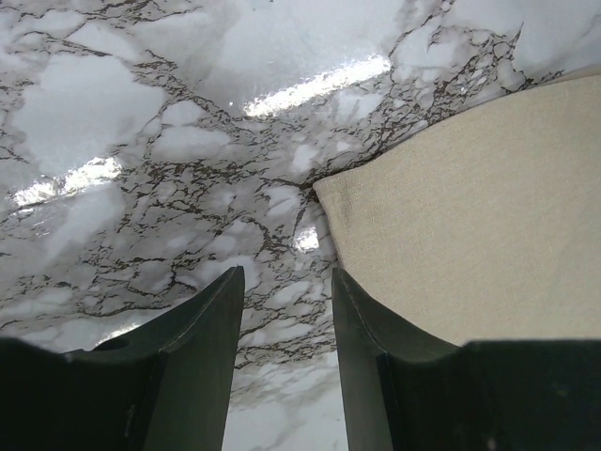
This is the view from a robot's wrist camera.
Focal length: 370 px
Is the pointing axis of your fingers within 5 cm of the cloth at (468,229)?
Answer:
no
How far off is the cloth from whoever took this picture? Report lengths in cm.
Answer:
approximately 23.9 cm
